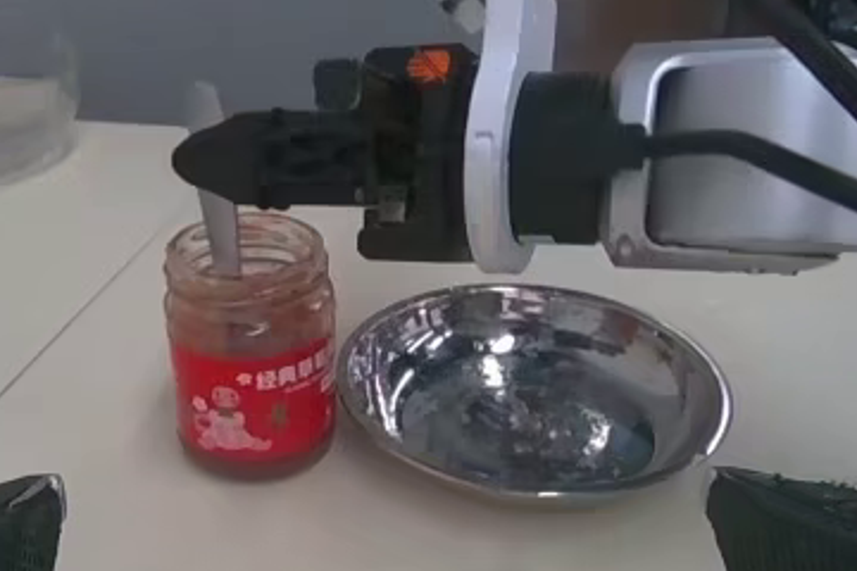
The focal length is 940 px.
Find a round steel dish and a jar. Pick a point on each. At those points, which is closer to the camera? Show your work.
Round steel dish: at (517, 391), depth ≈ 36.7 cm
Jar: at (253, 331), depth ≈ 29.9 cm
Compare the depths: 29.9 < 36.7
Closer to the camera: jar
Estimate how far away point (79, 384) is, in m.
0.39
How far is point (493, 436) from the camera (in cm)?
34.7
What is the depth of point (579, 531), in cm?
30.7
